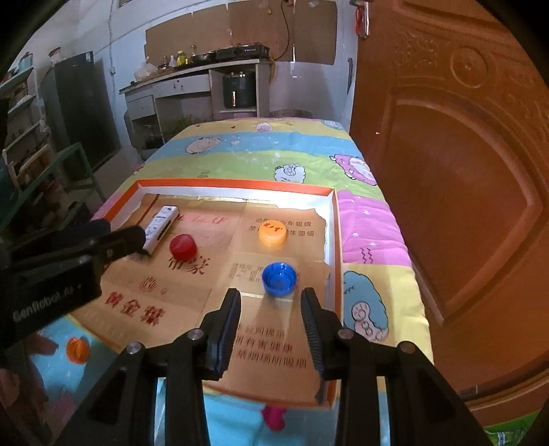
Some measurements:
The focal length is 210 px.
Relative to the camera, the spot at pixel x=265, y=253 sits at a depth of 21.6 cm.
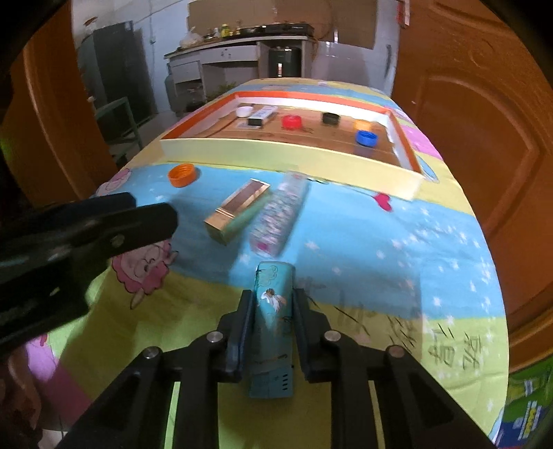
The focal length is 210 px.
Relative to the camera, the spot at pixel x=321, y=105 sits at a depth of 32.2 cm.
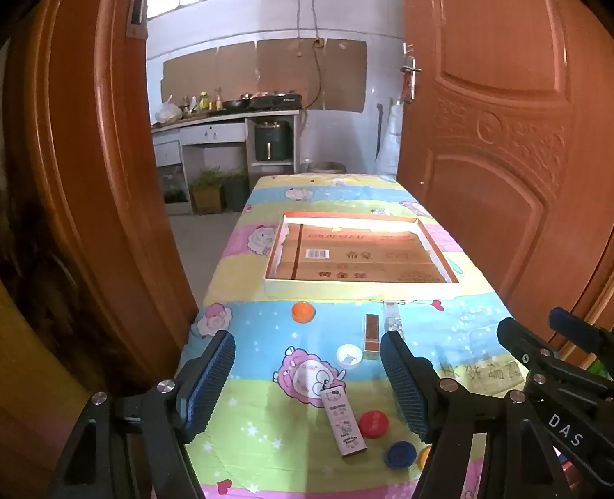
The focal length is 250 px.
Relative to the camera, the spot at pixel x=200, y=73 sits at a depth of 168.4 cm.
